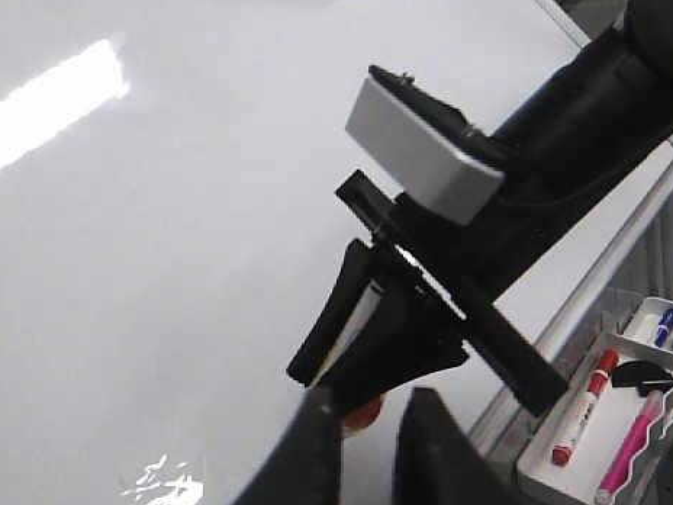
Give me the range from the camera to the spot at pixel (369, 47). Approx. 0.578 meters.
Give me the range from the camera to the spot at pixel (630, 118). Approx. 0.281 meters.
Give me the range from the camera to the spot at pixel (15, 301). Approx. 0.386 meters.
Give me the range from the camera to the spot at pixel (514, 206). Approx. 0.282 meters.
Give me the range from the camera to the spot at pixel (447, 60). Approx. 0.613 meters.
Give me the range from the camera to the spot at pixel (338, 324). Approx. 0.325 meters.
